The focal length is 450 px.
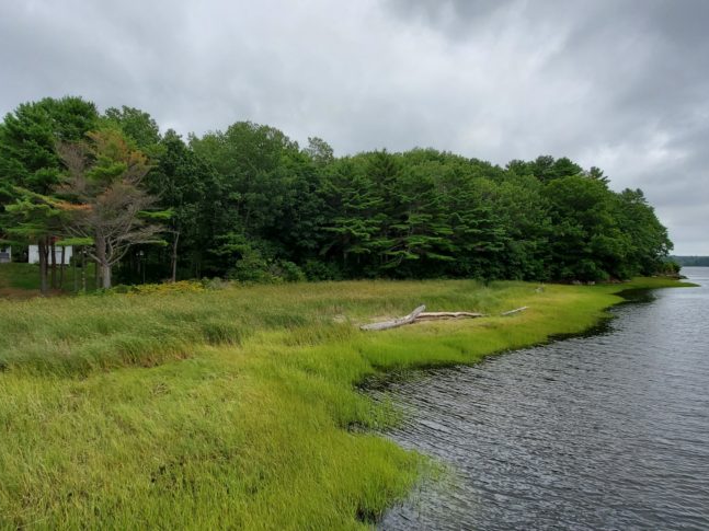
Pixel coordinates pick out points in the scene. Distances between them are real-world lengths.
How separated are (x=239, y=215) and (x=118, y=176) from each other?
1304cm

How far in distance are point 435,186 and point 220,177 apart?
20.7 meters

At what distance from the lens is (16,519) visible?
13.0 feet

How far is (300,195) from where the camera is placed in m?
40.9

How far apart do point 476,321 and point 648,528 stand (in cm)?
1434

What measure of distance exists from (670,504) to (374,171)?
4050 cm

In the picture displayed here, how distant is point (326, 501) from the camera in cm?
494

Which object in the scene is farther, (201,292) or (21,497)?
(201,292)

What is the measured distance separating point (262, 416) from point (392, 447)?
6.62 feet

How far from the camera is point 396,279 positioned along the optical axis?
4073 centimetres

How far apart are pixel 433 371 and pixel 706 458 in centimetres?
577

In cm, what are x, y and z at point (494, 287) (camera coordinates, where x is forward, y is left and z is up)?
(3575, -1054, -167)

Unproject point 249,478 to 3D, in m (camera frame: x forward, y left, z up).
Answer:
(5.19, 1.24, -2.49)

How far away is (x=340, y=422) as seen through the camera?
25.7 feet

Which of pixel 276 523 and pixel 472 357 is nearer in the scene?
pixel 276 523

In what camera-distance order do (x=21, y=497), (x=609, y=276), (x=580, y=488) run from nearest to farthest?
(x=21, y=497) < (x=580, y=488) < (x=609, y=276)

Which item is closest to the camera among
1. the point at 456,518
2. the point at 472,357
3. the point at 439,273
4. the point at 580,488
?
the point at 456,518

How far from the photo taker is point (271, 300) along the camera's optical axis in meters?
19.0

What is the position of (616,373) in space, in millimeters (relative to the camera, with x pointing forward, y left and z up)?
(12576, -6811, -2850)

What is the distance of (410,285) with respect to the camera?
3214 cm

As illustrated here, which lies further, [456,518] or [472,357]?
[472,357]

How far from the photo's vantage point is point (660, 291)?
158 feet

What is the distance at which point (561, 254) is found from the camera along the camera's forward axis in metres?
51.4
